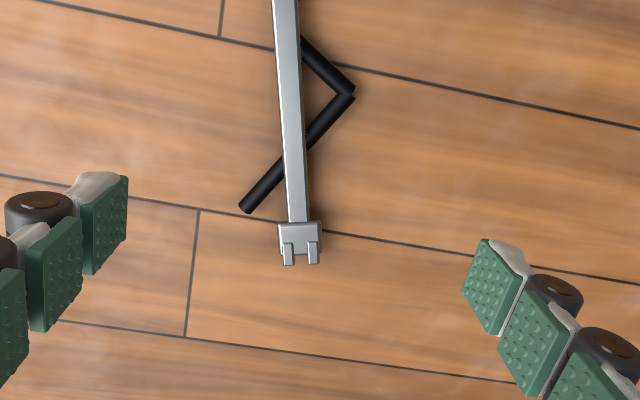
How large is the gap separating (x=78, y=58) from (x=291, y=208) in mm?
166

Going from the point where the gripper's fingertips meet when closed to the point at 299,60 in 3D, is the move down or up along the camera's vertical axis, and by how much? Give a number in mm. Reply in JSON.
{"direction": "up", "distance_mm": 98}

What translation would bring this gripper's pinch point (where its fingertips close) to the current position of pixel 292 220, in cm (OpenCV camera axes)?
(-1.5, 0.2, 16.5)

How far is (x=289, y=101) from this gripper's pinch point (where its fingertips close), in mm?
153

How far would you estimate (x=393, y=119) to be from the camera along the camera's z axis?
305mm

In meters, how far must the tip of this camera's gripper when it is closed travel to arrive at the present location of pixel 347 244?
0.196

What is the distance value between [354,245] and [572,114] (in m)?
0.178

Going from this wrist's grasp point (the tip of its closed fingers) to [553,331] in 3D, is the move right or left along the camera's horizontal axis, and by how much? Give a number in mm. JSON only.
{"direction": "right", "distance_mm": 62}

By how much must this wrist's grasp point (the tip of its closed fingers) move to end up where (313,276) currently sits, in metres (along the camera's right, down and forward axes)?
(-0.001, 0.048, 0.204)

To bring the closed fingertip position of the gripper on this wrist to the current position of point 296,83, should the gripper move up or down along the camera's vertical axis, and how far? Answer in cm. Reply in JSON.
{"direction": "up", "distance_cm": 8.5}

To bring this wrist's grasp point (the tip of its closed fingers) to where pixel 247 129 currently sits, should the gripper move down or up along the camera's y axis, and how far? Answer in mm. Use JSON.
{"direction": "up", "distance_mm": 61}

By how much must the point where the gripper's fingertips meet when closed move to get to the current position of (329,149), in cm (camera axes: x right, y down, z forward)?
(1.1, -4.8, 16.3)

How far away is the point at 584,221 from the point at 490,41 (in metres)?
0.160

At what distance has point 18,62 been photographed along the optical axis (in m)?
0.282

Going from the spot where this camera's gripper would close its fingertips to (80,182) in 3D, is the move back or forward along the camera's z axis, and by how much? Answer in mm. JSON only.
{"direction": "back", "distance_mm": 22}

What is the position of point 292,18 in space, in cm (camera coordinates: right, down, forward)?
(-1.6, -10.6, 26.2)

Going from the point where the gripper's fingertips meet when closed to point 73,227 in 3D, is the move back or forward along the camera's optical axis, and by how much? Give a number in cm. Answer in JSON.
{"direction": "back", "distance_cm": 4.2}

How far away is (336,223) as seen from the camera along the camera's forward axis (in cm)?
33.5

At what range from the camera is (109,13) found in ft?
0.894

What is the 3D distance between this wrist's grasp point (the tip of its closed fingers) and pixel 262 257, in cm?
20.2
